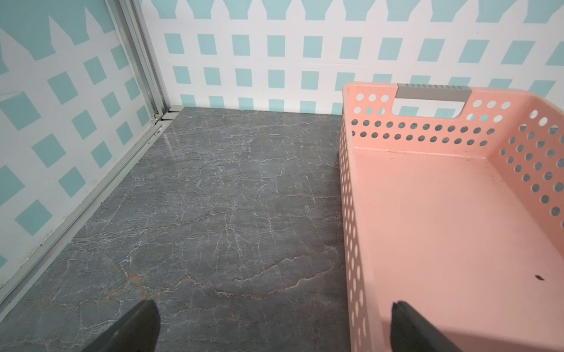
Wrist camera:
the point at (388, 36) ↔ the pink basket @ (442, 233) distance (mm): 287
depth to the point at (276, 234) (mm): 235
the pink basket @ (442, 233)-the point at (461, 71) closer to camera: pink basket @ (442, 233)
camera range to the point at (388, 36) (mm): 372
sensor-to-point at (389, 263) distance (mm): 213
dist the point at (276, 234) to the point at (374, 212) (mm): 107
